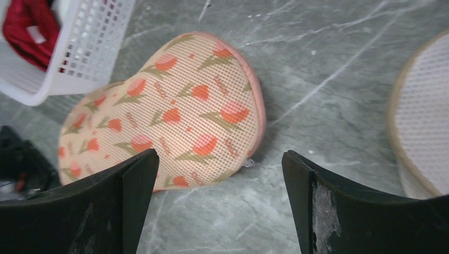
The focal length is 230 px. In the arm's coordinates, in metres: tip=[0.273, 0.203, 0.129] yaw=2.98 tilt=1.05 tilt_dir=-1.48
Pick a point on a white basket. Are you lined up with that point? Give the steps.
White basket: at (96, 22)
Going straight down, the gripper lands at: (266, 154)
Gap right in the picture ≈ -0.209 m
Gap up in the picture ≈ 0.173 m
Picture right, in the arm's axes = (cos(yaw), sin(yaw)) = (cos(2.98), sin(2.98)) = (-0.987, 0.161)
Picture up, in the arm's axes = (-sin(yaw), cos(yaw)) = (-0.161, -0.987)
Move = gap right · picture right + gap up · picture up = -0.209 · (-0.987, 0.161) + 0.173 · (-0.161, -0.987) = (0.178, -0.204) m
Target = tip + move = (0.273, 0.203) + (0.178, -0.204) = (0.451, -0.001) m
Distance to move = √(0.178² + (-0.204)²) = 0.271 m
Lined up (within 0.02 m)? 0.271 ≥ 0.02, so no
